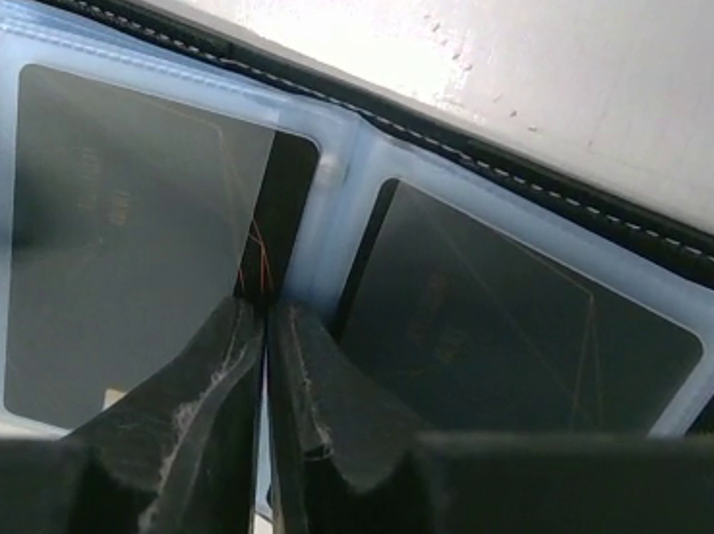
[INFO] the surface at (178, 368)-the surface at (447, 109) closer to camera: The surface at (178, 368)
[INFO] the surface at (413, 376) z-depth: 6 inches
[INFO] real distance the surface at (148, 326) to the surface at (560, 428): 3 inches
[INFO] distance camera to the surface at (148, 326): 6 inches
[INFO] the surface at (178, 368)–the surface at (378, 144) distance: 2 inches
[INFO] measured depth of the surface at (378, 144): 5 inches
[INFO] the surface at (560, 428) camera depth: 5 inches
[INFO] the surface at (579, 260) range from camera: 5 inches
